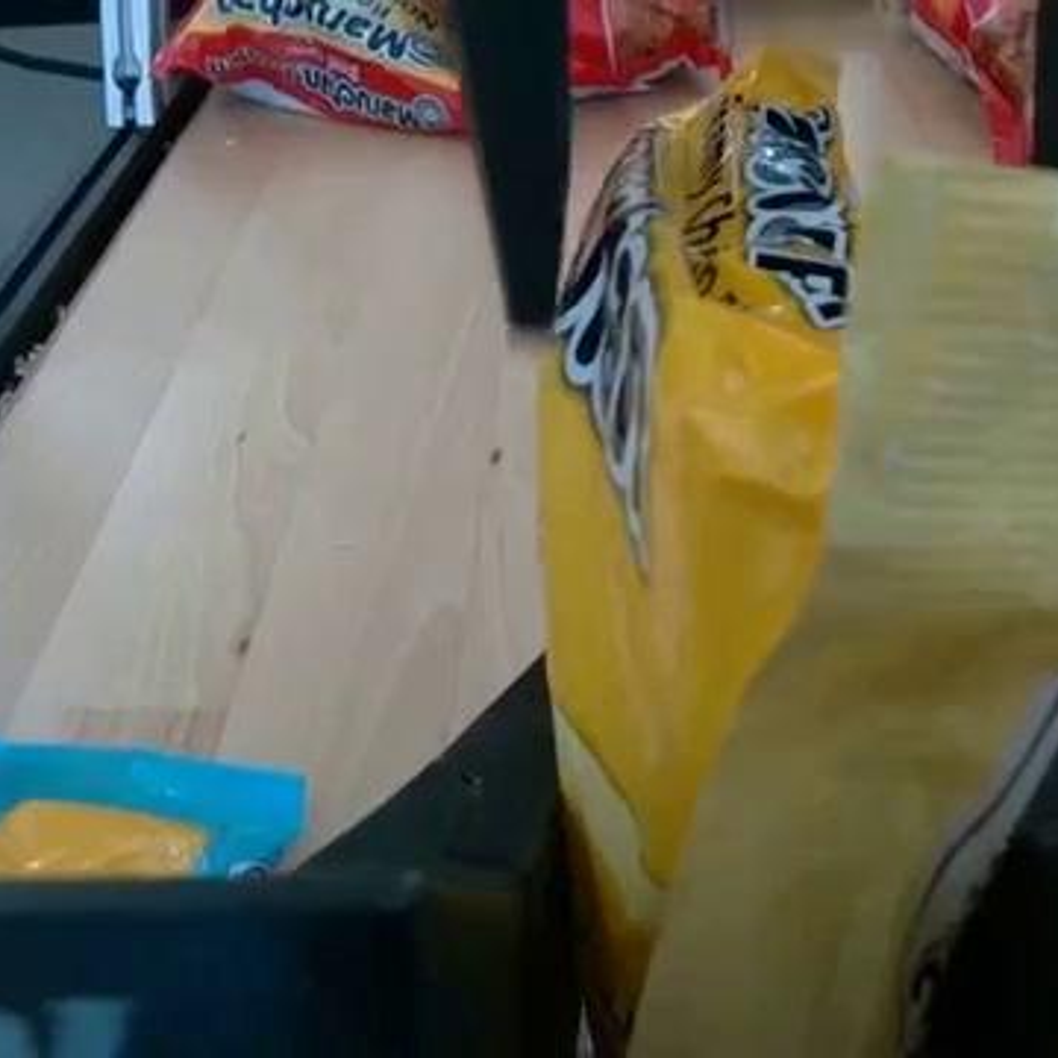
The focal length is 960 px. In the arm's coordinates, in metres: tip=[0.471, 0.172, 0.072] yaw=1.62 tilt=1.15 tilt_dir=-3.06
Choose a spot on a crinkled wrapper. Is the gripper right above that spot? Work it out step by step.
Crinkled wrapper: at (839, 501)
Where the gripper would land: (690, 695)
Gap right in the picture ≈ 0.007 m
Gap up in the picture ≈ -0.027 m (as if seen from straight overhead; perspective puts the point's pixel above the landing spot)
Picture right, in the arm's axes = (cos(yaw), sin(yaw)) = (cos(1.62), sin(1.62)) = (-0.049, 0.999)
Picture up, in the arm's axes = (-sin(yaw), cos(yaw)) = (-0.999, -0.049)
Move = gap right × picture right + gap up × picture up = 0.007 × (-0.049, 0.999) + (-0.027) × (-0.999, -0.049) = (0.027, 0.008) m
Goal = tip + move = (0.471, 0.172) + (0.027, 0.008) = (0.498, 0.180) m
Length of the move = √(0.027² + 0.008²) = 0.028 m
Lined up (within 0.02 m)? 0.028 ≥ 0.02, so no
